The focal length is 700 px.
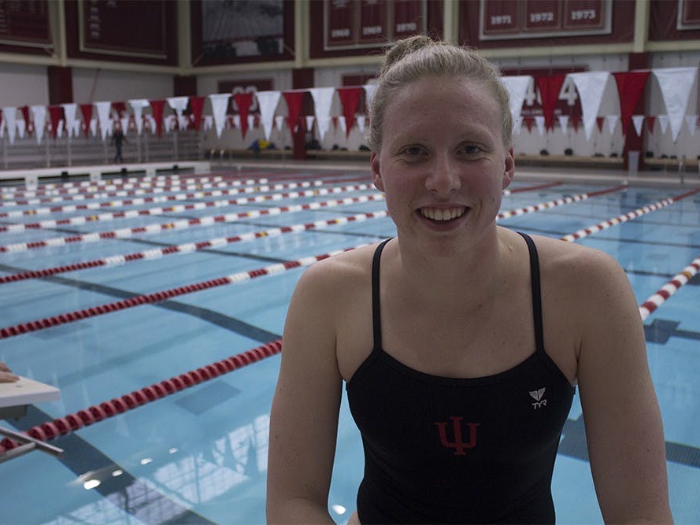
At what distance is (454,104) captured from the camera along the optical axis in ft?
3.34

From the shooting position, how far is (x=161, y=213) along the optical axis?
9317 millimetres

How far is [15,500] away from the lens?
89.6 inches

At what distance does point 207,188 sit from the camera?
1308 cm

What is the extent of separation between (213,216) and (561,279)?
8.18 m

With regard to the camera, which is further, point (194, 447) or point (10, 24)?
point (10, 24)

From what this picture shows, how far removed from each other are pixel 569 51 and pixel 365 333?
679 inches

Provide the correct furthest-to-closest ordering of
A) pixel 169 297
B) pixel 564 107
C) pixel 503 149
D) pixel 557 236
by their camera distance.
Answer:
1. pixel 564 107
2. pixel 557 236
3. pixel 169 297
4. pixel 503 149

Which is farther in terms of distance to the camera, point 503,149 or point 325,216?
point 325,216

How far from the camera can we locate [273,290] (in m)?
5.18

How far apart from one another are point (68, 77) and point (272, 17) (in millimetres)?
6179

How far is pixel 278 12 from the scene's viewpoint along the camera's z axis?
2119 cm

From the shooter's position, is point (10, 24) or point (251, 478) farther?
point (10, 24)

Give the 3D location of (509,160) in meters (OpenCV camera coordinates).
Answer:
(0.26, -0.17, 1.14)

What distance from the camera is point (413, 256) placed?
3.58 ft

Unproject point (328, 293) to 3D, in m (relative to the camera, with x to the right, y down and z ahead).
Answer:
(-0.04, 0.05, 1.18)

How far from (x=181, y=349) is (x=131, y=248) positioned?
132 inches

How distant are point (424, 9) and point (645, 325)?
15.8 metres

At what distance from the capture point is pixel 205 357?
3.63m

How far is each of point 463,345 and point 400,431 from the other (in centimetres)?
17

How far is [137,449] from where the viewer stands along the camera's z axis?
2609mm

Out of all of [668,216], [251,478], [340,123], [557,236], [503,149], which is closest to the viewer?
[503,149]

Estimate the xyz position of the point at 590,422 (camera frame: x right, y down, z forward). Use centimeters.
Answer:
(38, 25, 110)
